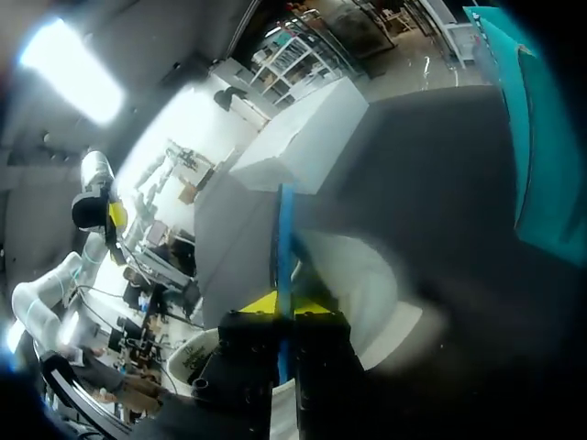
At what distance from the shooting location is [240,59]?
3578 mm

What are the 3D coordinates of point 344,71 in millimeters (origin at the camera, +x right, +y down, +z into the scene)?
(951, -2517, 2418)

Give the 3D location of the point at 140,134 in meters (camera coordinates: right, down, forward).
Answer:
(-3.216, -1.930, 3.011)

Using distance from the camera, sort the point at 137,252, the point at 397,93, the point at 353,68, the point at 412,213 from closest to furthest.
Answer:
the point at 412,213 < the point at 137,252 < the point at 397,93 < the point at 353,68

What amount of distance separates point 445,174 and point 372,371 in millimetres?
222

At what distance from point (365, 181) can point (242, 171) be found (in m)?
0.35

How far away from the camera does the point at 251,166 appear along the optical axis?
16.66 inches

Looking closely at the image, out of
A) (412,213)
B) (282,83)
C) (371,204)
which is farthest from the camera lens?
(282,83)

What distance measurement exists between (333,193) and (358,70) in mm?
3571

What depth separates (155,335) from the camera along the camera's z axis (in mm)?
3081

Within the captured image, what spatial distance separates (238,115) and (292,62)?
198.8 cm

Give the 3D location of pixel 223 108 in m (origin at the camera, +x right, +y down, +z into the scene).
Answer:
(-1.534, -2.716, 3.878)

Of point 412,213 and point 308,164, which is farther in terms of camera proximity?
point 308,164

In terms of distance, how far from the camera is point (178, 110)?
336.4 centimetres

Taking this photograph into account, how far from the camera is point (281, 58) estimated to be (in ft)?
8.73

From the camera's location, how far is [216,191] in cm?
127.8

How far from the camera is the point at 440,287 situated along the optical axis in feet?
0.40

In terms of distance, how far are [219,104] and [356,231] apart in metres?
4.83

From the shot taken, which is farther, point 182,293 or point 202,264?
point 182,293

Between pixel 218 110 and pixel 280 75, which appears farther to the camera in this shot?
pixel 218 110

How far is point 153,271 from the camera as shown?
1.73 m

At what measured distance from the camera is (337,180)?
1.050ft

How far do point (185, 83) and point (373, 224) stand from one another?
510.0 cm
